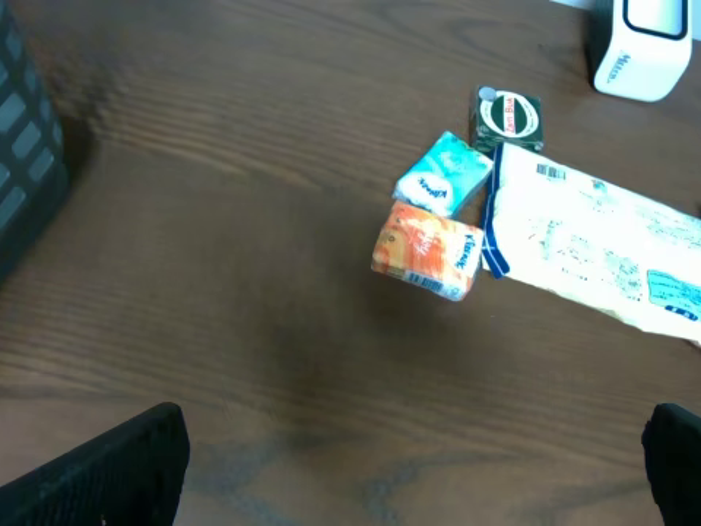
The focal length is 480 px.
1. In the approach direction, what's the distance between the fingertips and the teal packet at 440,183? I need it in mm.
289
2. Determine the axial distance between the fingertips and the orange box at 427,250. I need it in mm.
243
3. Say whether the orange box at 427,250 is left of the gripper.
no
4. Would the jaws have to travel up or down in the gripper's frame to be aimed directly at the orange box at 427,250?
down
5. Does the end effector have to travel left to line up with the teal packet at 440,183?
no
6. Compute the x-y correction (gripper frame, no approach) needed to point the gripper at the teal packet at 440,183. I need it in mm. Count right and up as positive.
[21, -35]
